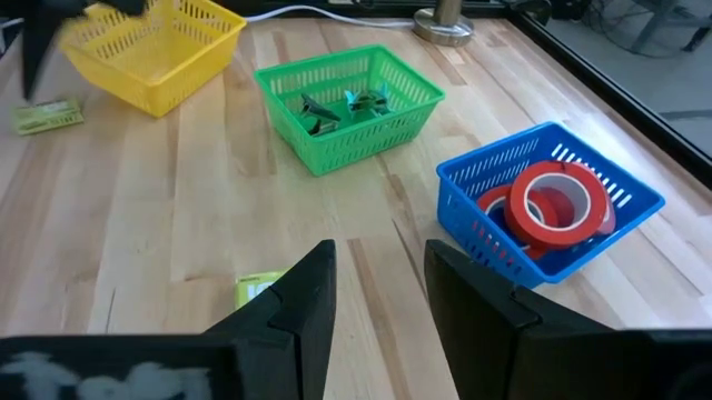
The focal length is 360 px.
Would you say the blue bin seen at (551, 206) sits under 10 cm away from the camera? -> no
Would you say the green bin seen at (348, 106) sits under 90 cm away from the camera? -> yes
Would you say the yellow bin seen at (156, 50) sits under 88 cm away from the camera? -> yes
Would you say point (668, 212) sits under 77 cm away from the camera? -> yes
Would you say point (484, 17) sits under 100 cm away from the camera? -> yes
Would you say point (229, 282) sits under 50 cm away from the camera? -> yes
